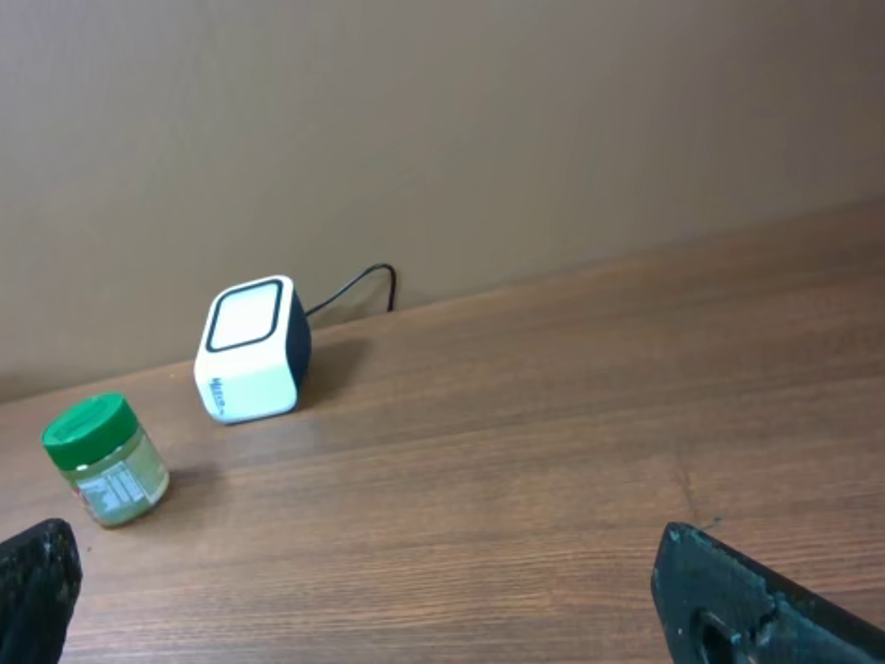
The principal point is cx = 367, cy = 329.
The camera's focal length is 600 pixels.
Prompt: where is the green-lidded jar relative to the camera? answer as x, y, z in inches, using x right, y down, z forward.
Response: (-7.5, 3.4, 16.8)

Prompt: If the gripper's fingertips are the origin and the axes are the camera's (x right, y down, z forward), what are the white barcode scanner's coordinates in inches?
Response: (-3.8, -1.0, 16.9)

